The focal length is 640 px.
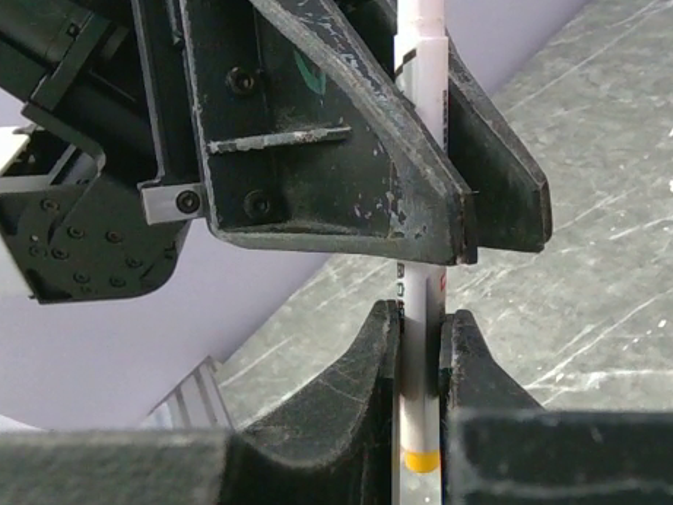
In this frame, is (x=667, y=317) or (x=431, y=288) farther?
(x=667, y=317)

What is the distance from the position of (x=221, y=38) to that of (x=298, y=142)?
0.03 m

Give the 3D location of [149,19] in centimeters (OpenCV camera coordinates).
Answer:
(-4.5, -5.8, 16.7)

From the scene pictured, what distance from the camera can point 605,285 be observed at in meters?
0.47

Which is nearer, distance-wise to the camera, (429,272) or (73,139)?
(429,272)

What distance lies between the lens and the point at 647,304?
0.43 metres

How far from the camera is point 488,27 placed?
0.76m

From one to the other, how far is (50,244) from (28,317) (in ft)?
1.58

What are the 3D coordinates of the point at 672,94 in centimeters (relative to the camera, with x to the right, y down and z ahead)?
(31.6, -15.1, 55.1)

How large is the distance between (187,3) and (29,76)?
11.4 cm

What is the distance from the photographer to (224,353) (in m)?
0.79

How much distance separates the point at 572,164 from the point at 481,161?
0.51 m

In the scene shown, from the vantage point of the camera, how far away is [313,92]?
14.1 centimetres

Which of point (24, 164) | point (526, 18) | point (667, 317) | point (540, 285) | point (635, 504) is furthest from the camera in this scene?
point (526, 18)

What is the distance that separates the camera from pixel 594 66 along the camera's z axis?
2.178 feet

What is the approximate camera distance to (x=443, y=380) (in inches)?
3.78

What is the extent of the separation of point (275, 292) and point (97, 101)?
1.764ft

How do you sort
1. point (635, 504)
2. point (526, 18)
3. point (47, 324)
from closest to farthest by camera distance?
point (635, 504), point (47, 324), point (526, 18)

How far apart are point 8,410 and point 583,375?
0.60 m

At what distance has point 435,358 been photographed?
0.351ft

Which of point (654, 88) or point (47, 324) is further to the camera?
point (47, 324)

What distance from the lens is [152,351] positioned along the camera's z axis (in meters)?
0.77

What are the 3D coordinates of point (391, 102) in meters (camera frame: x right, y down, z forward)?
(0.010, -0.027, 0.115)
